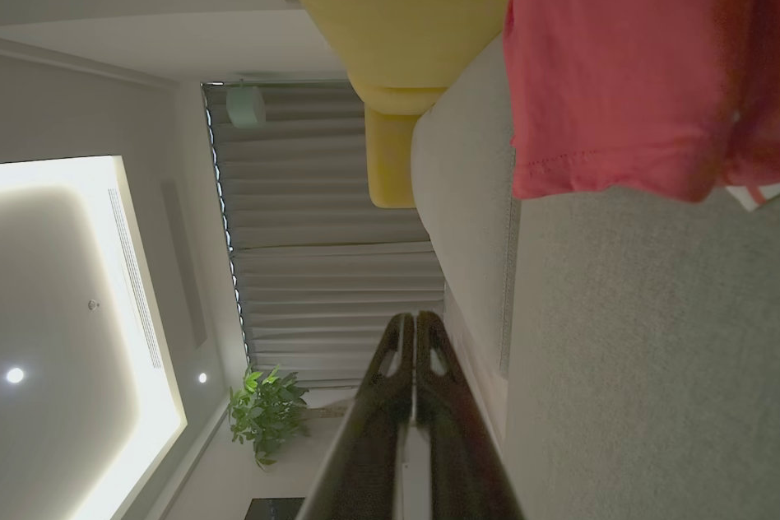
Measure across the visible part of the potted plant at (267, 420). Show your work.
Actual size: about 74.5 cm
Edge pixels: (265, 376), (270, 464)
Apparent size = sqrt((270 - 265)^2 + (464 - 376)^2) = 88 px
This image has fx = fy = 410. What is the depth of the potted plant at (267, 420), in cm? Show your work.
Distance from the camera = focal length * actual size / apparent size = 410 * 74.5 / 88 = 347.1 cm
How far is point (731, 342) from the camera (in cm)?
13.9
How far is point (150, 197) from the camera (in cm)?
310.1
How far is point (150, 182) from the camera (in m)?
3.098
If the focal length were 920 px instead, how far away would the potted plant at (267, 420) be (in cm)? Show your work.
Distance from the camera = focal length * actual size / apparent size = 920 * 74.5 / 88 = 778.9 cm
